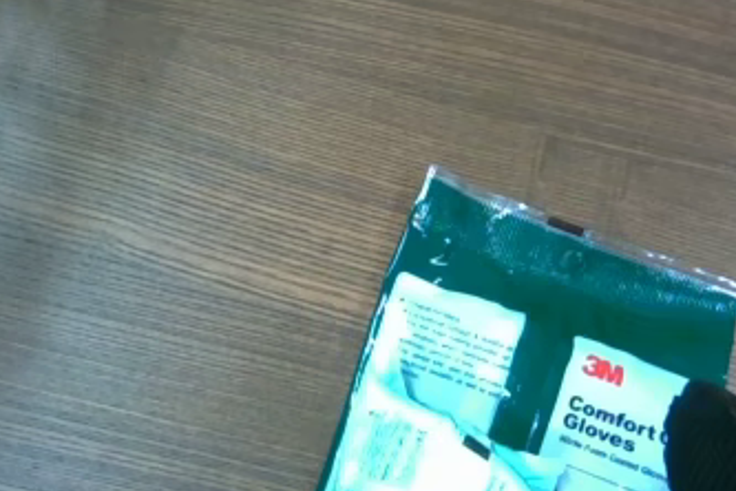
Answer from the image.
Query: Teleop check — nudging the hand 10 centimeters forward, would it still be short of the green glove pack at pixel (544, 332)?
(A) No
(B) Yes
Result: B
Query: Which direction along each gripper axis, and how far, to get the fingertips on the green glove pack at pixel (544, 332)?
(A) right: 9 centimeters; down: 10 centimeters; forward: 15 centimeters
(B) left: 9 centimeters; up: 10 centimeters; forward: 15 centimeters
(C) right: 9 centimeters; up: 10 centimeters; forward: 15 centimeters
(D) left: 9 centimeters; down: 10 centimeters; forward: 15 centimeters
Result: A
